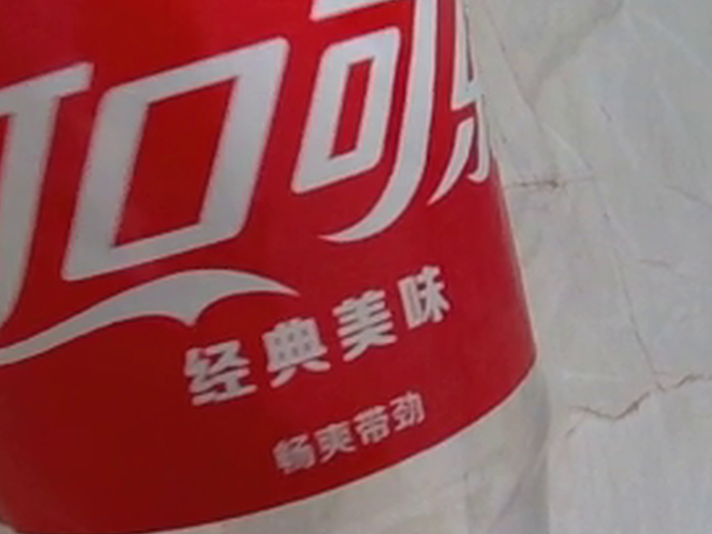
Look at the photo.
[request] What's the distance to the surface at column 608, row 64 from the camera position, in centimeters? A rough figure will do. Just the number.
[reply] 22
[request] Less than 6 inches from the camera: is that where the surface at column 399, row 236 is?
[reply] Yep.
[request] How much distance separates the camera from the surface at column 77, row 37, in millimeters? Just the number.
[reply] 72
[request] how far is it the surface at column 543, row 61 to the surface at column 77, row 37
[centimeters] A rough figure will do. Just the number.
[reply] 15
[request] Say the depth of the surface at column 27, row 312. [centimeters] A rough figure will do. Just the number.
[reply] 7
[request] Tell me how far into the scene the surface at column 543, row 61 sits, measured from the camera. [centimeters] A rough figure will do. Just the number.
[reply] 21
